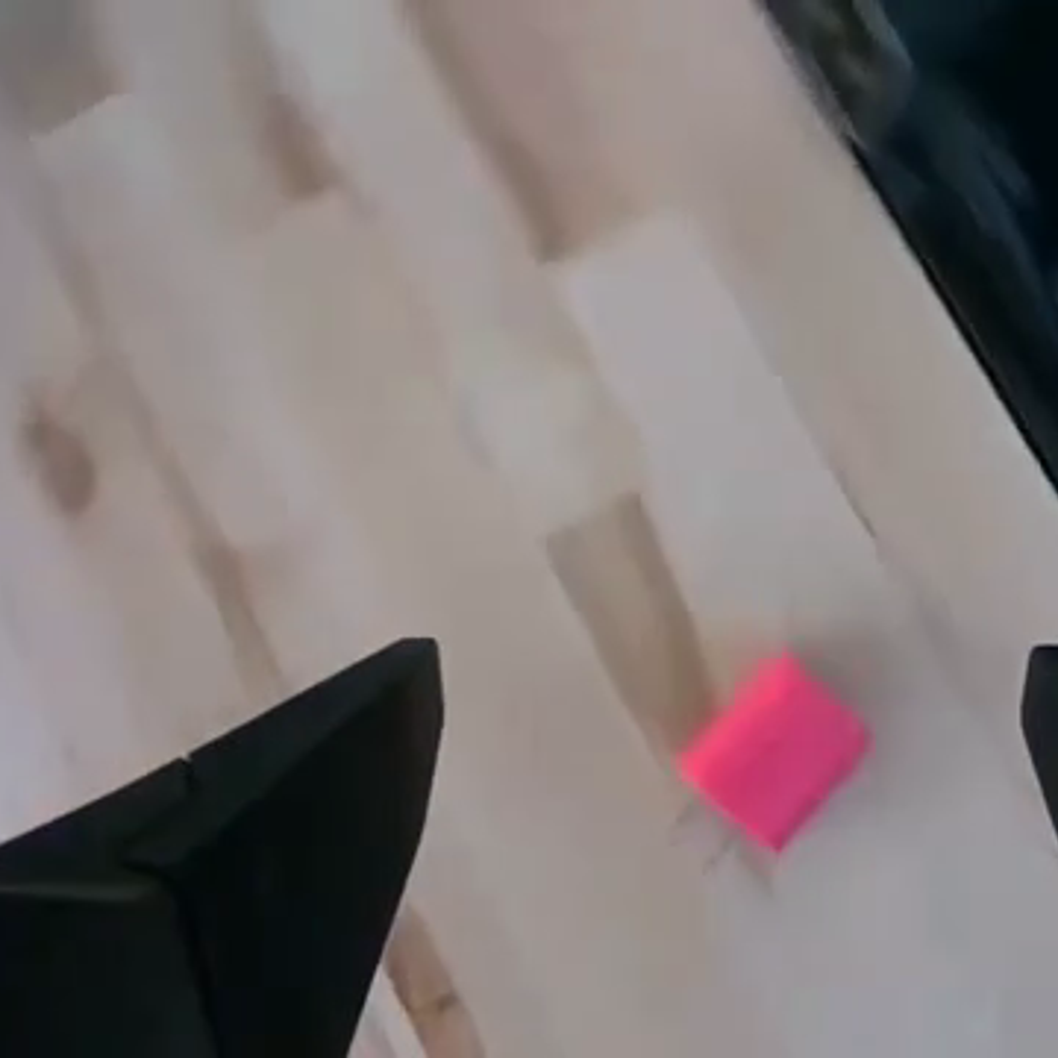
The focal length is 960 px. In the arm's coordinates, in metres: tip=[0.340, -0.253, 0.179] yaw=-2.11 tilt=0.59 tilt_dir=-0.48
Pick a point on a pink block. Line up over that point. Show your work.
Pink block: pixel (774, 747)
Going straight down, the gripper lands at: (712, 742)
Error right in the image ≈ 0.016 m
Error up in the image ≈ -0.001 m
Image right, in the arm's axes = (cos(yaw), sin(yaw)) = (cos(-2.11), sin(-2.11)) = (-0.513, -0.858)
Image up, in the arm's axes = (-sin(yaw), cos(yaw)) = (0.858, -0.513)
Move = error right * image right + error up * image up = 0.016 * (-0.513, -0.858) + (-0.001) * (0.858, -0.513) = (-0.009, -0.013) m
Goal = tip + move = (0.340, -0.253) + (-0.009, -0.013) = (0.331, -0.266) m
Distance to move = sqrt((-0.009)^2 + (-0.013)^2) = 0.016 m
Lined up already (within 0.02 m)? 0.016 < 0.02, so yes
